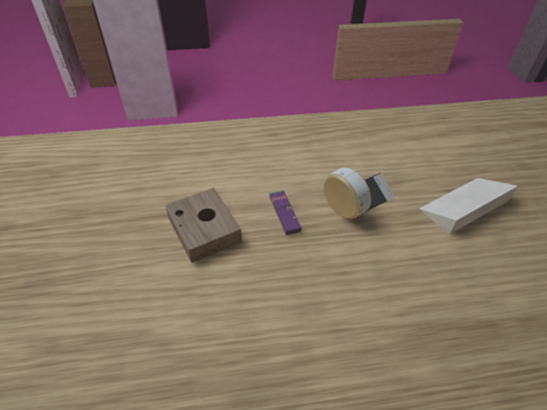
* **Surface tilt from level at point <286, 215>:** 0°
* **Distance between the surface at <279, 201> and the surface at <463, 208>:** 31.5 cm
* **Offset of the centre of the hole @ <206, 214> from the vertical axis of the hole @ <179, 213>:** 4.6 cm
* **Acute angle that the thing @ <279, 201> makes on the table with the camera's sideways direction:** 73°
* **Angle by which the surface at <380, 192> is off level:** 27°
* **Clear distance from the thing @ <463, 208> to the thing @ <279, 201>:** 22.2 cm
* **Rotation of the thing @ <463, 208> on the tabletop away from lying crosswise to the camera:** 32°
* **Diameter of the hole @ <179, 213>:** 1.5 cm
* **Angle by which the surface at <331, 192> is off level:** 90°
